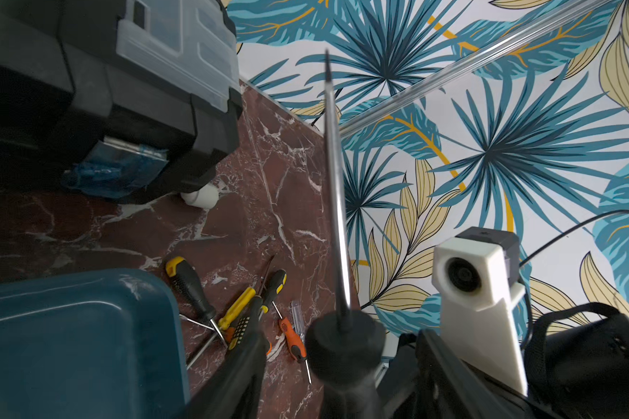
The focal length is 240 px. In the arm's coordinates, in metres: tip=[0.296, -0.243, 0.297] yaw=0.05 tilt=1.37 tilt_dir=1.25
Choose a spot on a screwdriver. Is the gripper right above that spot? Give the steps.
Screwdriver: at (182, 274)
Going straight down, the gripper lands at: (51, 379)
Error right in the picture ~ 0.058 m
Error up in the picture ~ 0.104 m
Picture right, in the arm's axes = (cos(yaw), sin(yaw)) = (cos(0.05), sin(0.05)) = (0.999, 0.050)
Picture up, in the arm's axes = (-sin(yaw), cos(yaw)) = (-0.050, 0.999)
Move = error right * picture right + error up * picture up = 0.058 * (0.999, 0.050) + 0.104 * (-0.050, 0.999) = (0.053, 0.107) m
Target = tip + move = (0.296, -0.243) + (0.053, 0.107) = (0.349, -0.136) m
Length of the move = sqrt(0.053**2 + 0.107**2) = 0.119 m
Lined up (within 0.02 m)? 0.119 >= 0.02, so no
